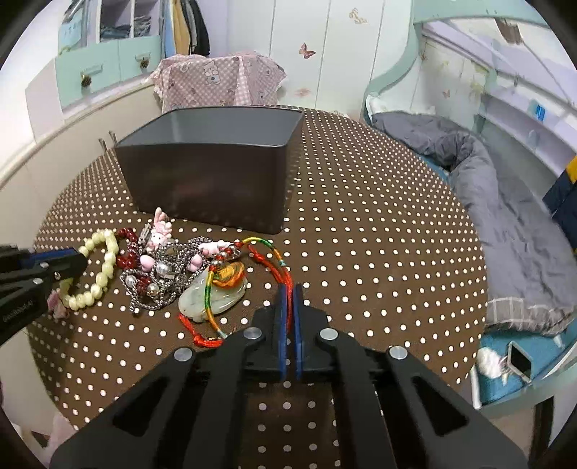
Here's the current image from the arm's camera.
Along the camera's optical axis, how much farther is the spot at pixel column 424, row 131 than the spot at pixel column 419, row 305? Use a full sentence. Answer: Along the optical axis, the spot at pixel column 424, row 131 is offset behind the spot at pixel column 419, row 305 by 0.937 m.
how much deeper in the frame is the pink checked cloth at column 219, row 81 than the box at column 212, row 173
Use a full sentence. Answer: The range offset of the pink checked cloth at column 219, row 81 beyond the box at column 212, row 173 is 0.712 m.
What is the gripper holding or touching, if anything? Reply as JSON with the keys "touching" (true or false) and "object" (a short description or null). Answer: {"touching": true, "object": "red cord"}
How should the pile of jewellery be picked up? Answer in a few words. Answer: Gently, one piece at a time, avoiding tangles.
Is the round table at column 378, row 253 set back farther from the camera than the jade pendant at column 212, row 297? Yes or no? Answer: Yes.
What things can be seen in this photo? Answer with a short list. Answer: Table, dark box, jewellery, checked cloth, bed with grey bedding, phone, cabinets.
